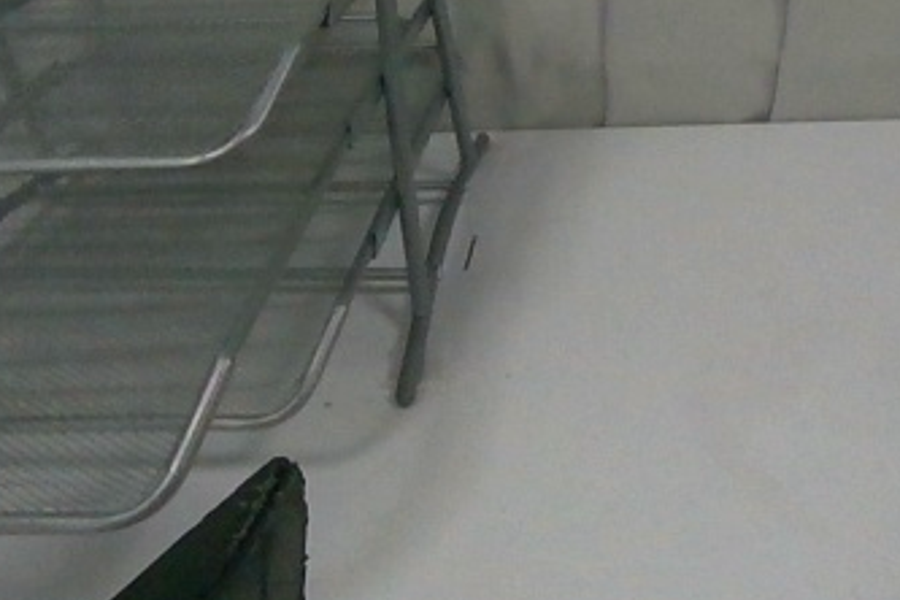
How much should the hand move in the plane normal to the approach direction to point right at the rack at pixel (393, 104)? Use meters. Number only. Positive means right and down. [-0.113, 0.135]
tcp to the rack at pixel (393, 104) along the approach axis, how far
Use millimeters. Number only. 386
